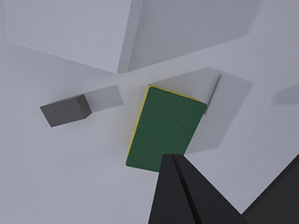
Q: What's the z-distance of the sponge at (163, 127) from the camera, in millimeters? Just the number.
A: 139
Q: What's the z-distance of the driver bit from the camera, in millimeters? Just the number.
A: 165
Q: What's the z-distance of the block at (66, 110) from the camera, in millimeters? Just the number.
A: 140
Q: Which direction, left or right, aligns the end effector with the block at (66, 110)?
A: left
Q: Do we move right or left to line up with the driver bit?
A: right
Q: Q: Based on the wrist camera image, which vertical direction must the end effector shift to point directly at the block at (66, 110)?
A: up
